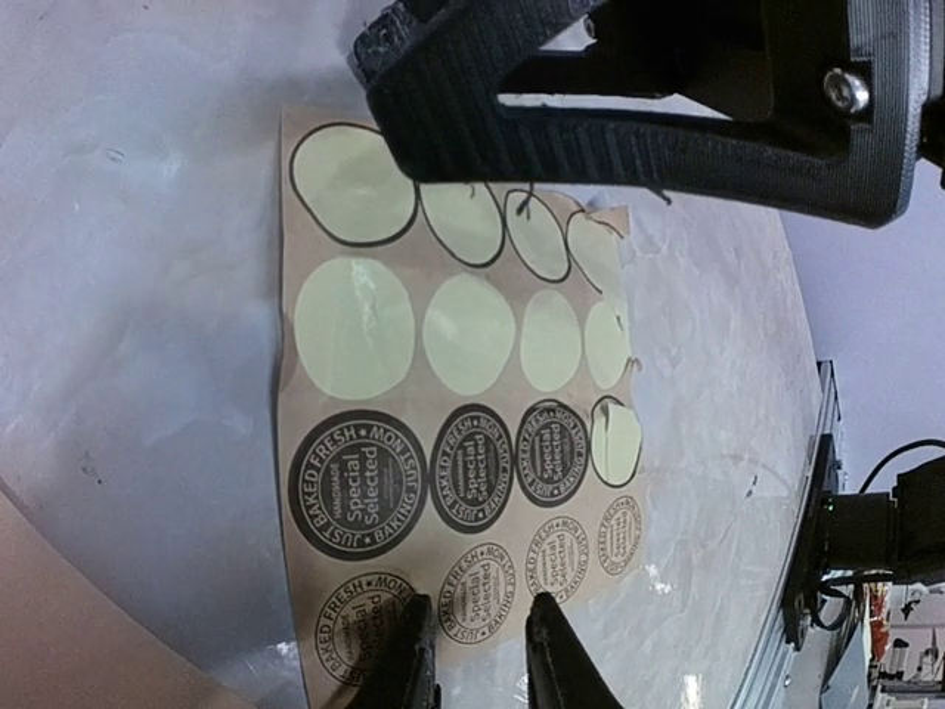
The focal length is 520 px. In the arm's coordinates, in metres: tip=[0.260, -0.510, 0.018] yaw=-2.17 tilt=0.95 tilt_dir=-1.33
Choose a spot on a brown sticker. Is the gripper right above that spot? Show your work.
Brown sticker: at (477, 594)
Where the gripper would land: (448, 604)
Offset right in the image ≈ 0.008 m
Offset up in the image ≈ 0.001 m
Image right, in the arm's axes = (cos(yaw), sin(yaw)) = (cos(-2.17), sin(-2.17)) = (-0.564, -0.826)
Image up, in the arm's axes = (-sin(yaw), cos(yaw)) = (0.826, -0.564)
Move = offset right × image right + offset up × image up = 0.008 × (-0.564, -0.826) + 0.001 × (0.826, -0.564) = (-0.004, -0.007) m
New position = tip + move = (0.260, -0.510) + (-0.004, -0.007) = (0.256, -0.517) m
Length of the move = √((-0.004)² + (-0.007)²) = 0.008 m
Lined up (within 0.02 m)? 0.008 < 0.02, so yes
